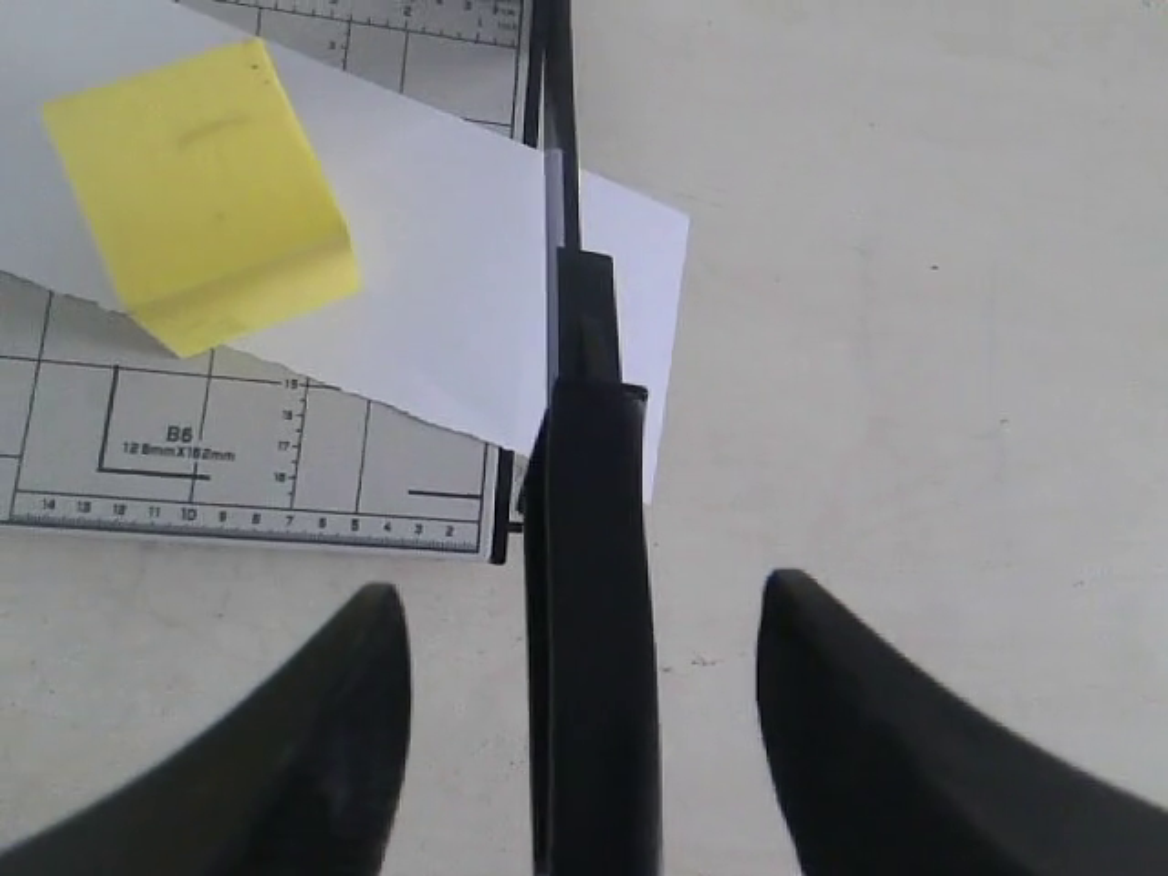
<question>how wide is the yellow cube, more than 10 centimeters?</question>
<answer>No.</answer>
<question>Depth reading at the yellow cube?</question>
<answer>It's 24.1 centimeters away.</answer>
